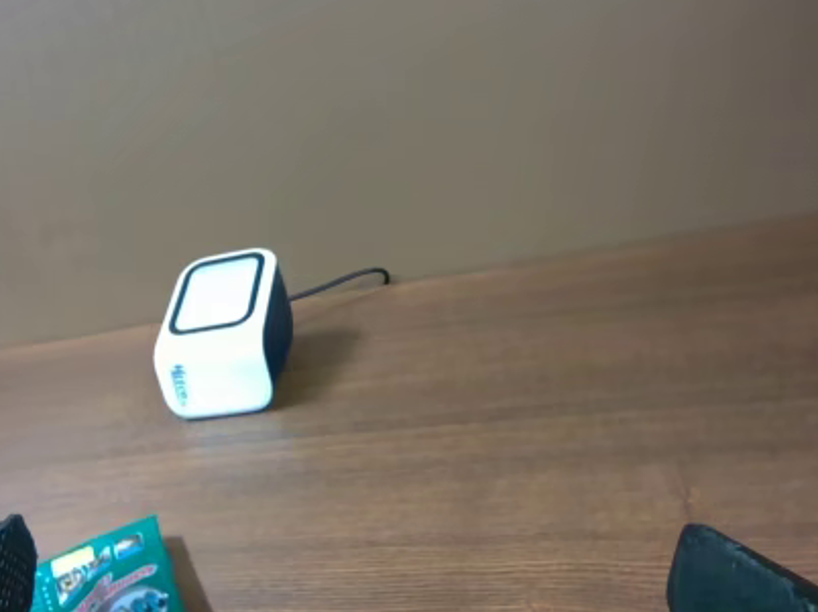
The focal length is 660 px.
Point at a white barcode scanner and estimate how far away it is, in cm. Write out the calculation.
Pixel: (228, 326)
Endpoints: (158, 343), (291, 324)
Size in pixels = √((291 − 158)² + (343 − 324)²) = 134 px
Actual size ≈ 10.3 cm
Depth = focal length × actual size ÷ size in pixels = 660 × 10.3 ÷ 134 = 50.7 cm
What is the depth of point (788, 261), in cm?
49.4
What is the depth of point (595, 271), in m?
0.56
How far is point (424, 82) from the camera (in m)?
0.55
